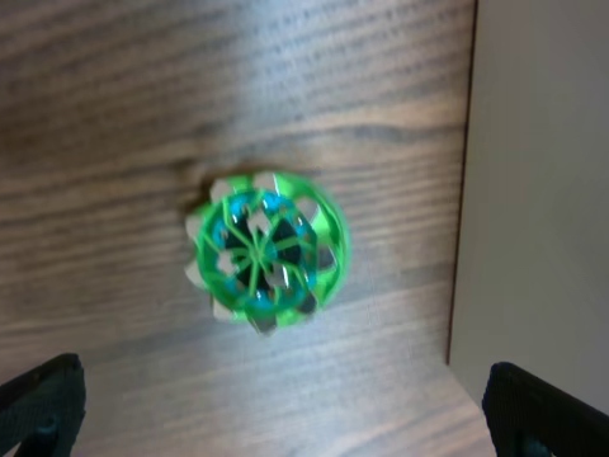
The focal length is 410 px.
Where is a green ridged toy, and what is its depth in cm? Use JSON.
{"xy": [269, 235], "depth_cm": 12.7}
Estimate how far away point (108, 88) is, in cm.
13.1
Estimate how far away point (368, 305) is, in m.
0.184
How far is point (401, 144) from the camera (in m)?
0.157
